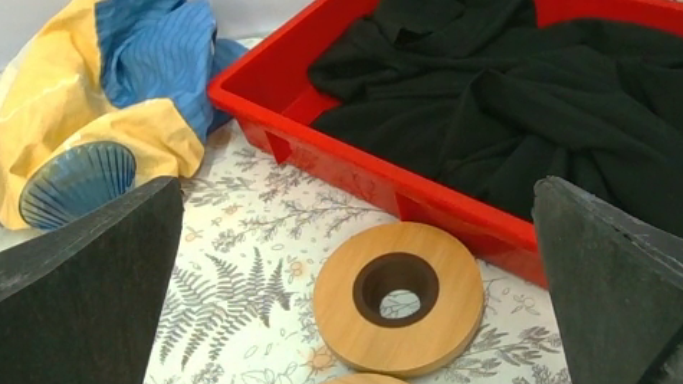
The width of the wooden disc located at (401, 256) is 11.7 cm.
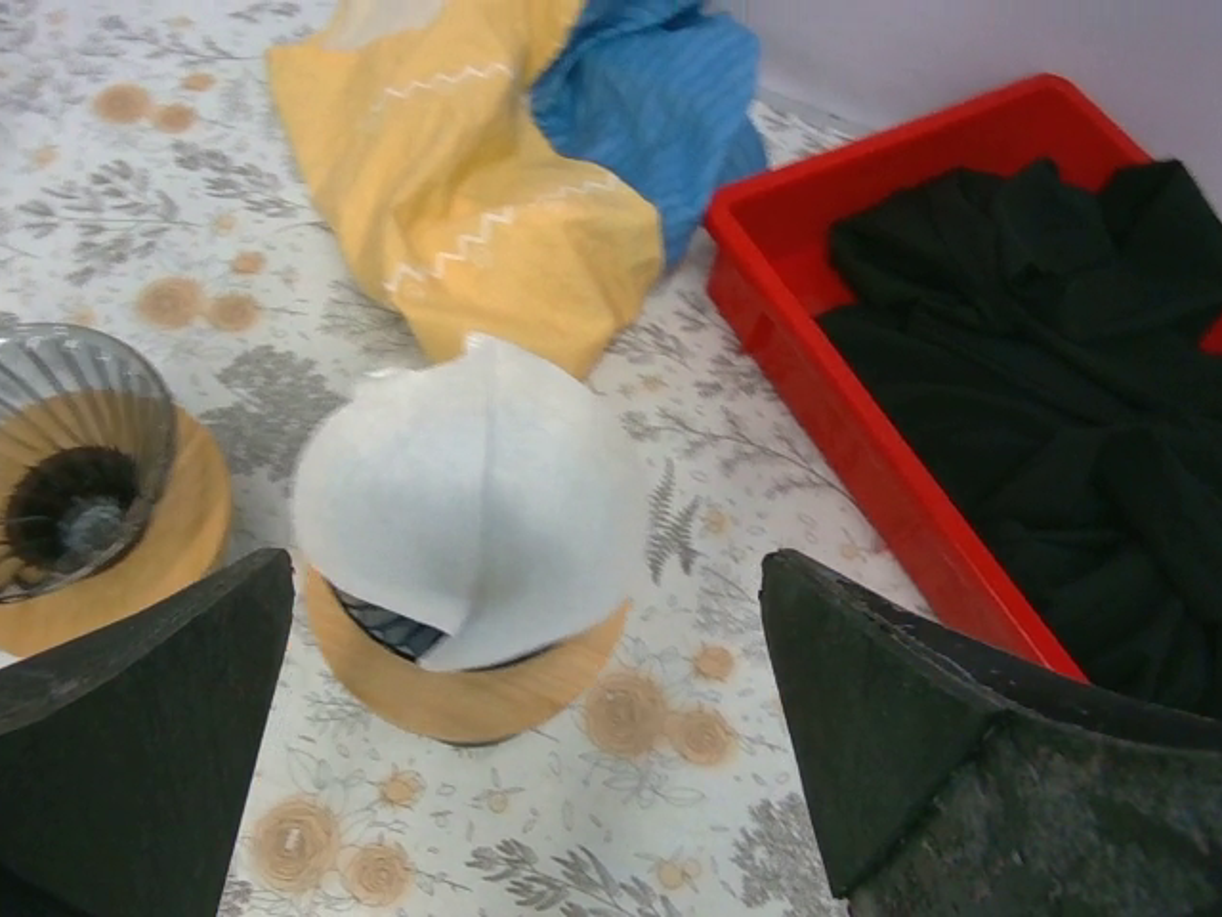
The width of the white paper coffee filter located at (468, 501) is 9.8 cm.
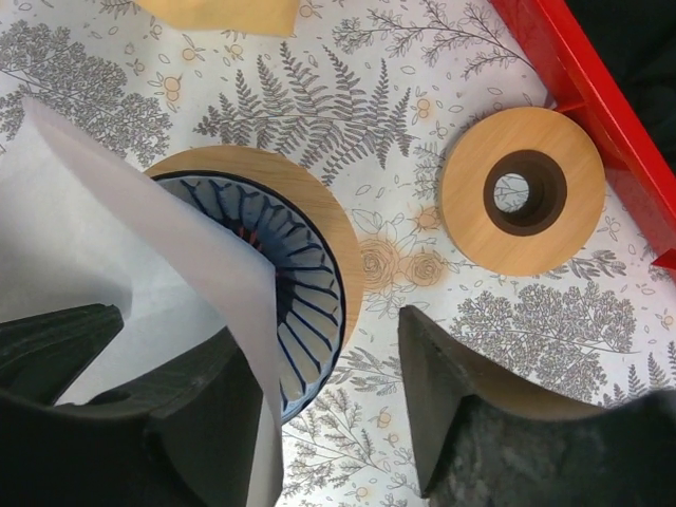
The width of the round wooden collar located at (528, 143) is 12.0 cm.
